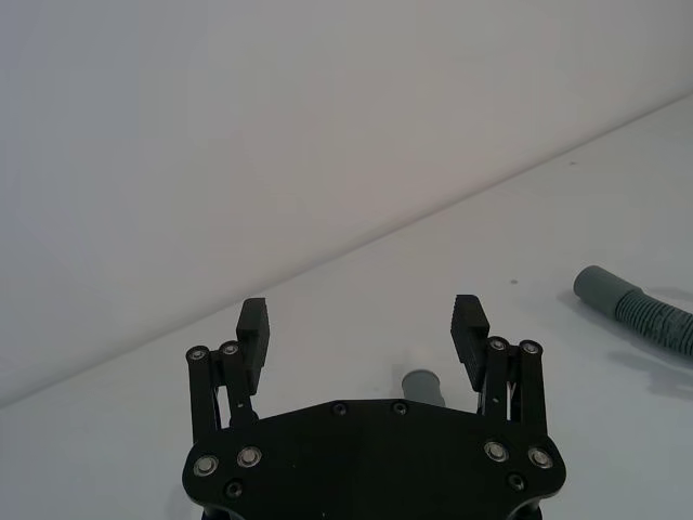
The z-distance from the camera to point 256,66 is 35.1 cm.
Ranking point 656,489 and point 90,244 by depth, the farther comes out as point 90,244.
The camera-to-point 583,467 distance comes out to 23.9 cm.
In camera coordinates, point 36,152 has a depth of 29.6 cm.
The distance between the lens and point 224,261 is 41.0 cm.
